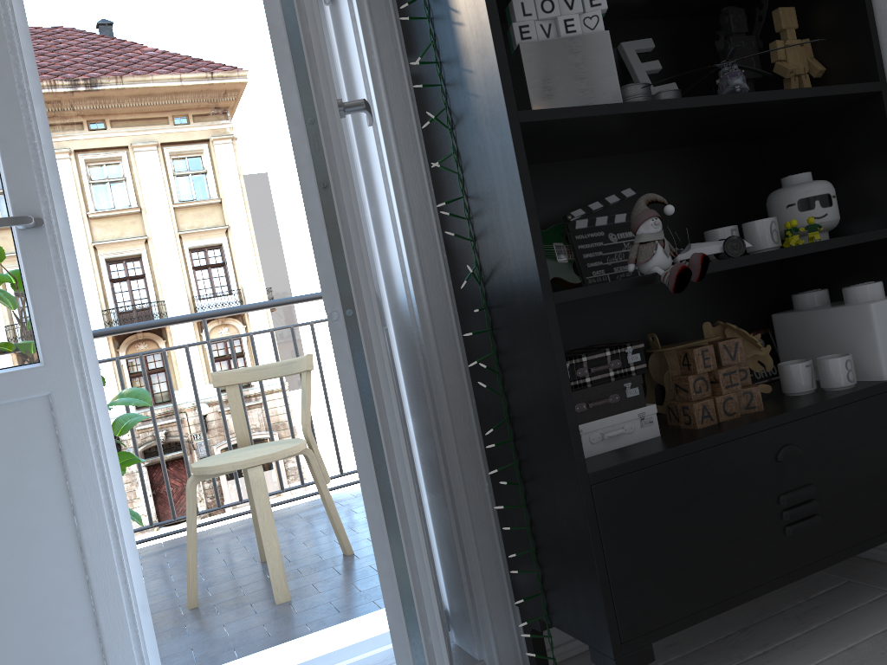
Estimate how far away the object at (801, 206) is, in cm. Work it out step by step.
Endpoints: (766, 207), (838, 207)
Physical span ~ 16.0 cm
Span in pixels = 838 - 766 = 72 px
Focal length ~ 770 px
Distance from the camera = focal length * physical span / span in pixels = 770 * 16.0 / 72 = 171.1 cm
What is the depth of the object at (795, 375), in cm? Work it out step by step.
Endpoints: (794, 359), (800, 395)
Physical span ~ 7.6 cm
Span in pixels = sqrt((800 - 794)**2 + (395 - 359)**2) = 36 px
Distance from the camera = focal length * physical span / span in pixels = 770 * 7.6 / 36 = 162.6 cm
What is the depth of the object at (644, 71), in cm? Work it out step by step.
Endpoints: (633, 40), (664, 97)
Physical span ~ 14.8 cm
Span in pixels = sqrt((664 - 633)**2 + (97 - 40)**2) = 65 px
Distance from the camera = focal length * physical span / span in pixels = 770 * 14.8 / 65 = 175.3 cm
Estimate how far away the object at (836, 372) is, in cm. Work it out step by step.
Endpoints: (817, 371), (855, 371)
Physical span ~ 7.7 cm
Span in pixels = 855 - 817 = 38 px
Distance from the camera = focal length * physical span / span in pixels = 770 * 7.7 / 38 = 156.0 cm
